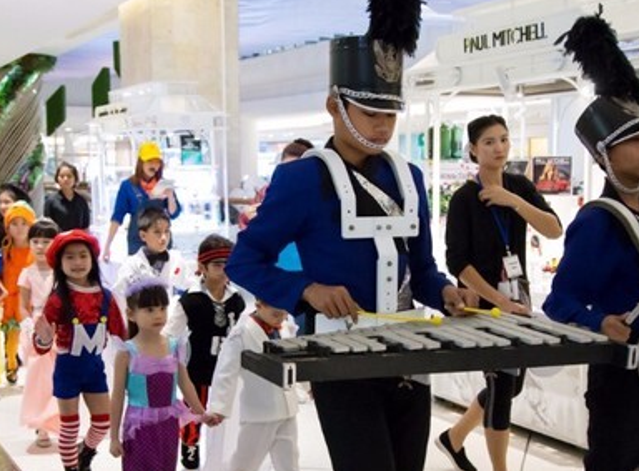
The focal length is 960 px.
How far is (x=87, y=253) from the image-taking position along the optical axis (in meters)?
4.04

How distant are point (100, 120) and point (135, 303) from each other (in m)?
7.24

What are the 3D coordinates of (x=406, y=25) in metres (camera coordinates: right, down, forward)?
(0.22, -0.53, 2.45)

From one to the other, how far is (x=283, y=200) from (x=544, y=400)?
2.74m

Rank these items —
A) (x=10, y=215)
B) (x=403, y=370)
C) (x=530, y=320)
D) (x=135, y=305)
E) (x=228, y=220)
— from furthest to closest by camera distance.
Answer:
1. (x=228, y=220)
2. (x=10, y=215)
3. (x=135, y=305)
4. (x=530, y=320)
5. (x=403, y=370)

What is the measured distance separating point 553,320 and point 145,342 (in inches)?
64.7

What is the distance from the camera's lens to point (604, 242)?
2604mm

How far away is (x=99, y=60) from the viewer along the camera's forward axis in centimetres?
2313

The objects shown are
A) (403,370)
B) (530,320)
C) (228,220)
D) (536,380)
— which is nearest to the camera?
(403,370)

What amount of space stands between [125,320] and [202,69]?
24.6ft

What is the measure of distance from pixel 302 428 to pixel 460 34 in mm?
2384

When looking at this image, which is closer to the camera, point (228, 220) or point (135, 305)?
point (135, 305)

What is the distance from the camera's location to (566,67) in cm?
475

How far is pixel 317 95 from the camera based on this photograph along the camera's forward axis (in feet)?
60.0

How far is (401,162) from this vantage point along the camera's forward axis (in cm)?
253

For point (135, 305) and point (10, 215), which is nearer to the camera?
point (135, 305)

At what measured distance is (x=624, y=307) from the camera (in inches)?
103

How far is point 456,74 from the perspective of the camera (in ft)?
18.1

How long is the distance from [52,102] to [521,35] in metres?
16.4

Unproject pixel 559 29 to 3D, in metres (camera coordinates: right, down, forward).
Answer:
(1.18, -1.01, 4.70)

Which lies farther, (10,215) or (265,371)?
(10,215)

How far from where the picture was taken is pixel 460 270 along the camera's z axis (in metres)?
3.72

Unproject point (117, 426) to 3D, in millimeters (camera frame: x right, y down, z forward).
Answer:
(-732, 693, 3470)
